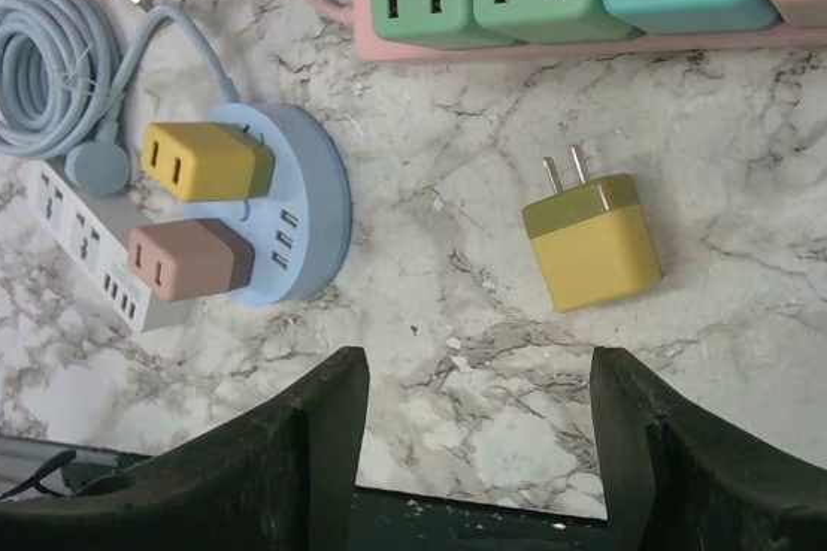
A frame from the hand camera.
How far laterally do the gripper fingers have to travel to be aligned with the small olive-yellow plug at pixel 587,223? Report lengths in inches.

For the small olive-yellow plug at pixel 587,223: 1.4 in right.

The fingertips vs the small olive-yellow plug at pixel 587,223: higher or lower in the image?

The fingertips are lower in the image.

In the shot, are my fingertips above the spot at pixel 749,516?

Yes.

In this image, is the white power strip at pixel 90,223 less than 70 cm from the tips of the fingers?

Yes

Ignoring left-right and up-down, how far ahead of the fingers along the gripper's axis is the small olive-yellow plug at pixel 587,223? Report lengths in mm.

Approx. 88 mm.

